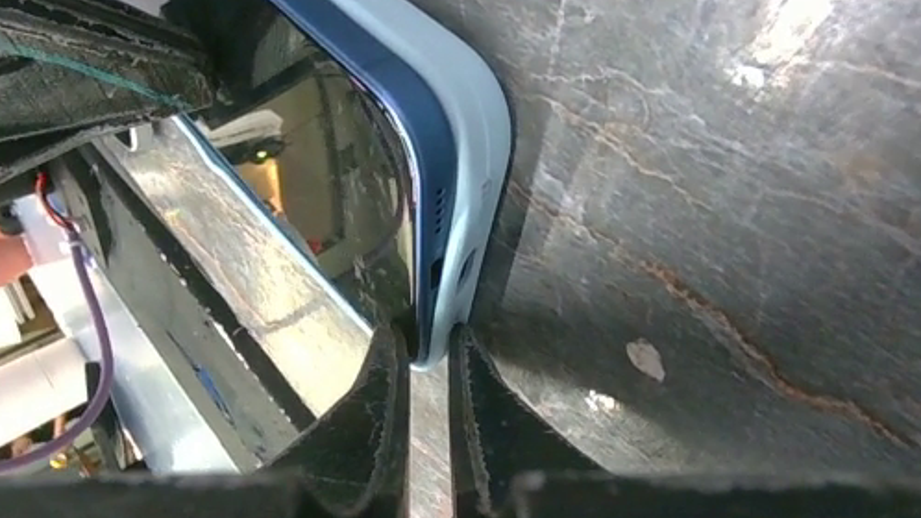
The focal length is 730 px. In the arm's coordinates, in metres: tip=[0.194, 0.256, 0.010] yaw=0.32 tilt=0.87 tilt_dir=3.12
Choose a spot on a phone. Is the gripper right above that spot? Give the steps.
Phone: pixel (361, 123)
Going straight down, the gripper lands at: (460, 326)
Offset right in the picture ~ -0.007 m
Offset up in the picture ~ 0.049 m
Picture right, in the arm's axes = (cos(yaw), sin(yaw)) = (cos(0.32), sin(0.32)) = (0.949, 0.315)
Picture up, in the arm's axes = (-sin(yaw), cos(yaw)) = (-0.315, 0.949)
Move = offset right * picture right + offset up * picture up = -0.007 * (0.949, 0.315) + 0.049 * (-0.315, 0.949) = (-0.022, 0.044) m
New position = tip + move = (0.194, 0.256) + (-0.022, 0.044) = (0.172, 0.300) m
Length of the move = sqrt((-0.022)**2 + 0.044**2) = 0.049 m
Lined up (within 0.02 m)? 0.049 >= 0.02, so no
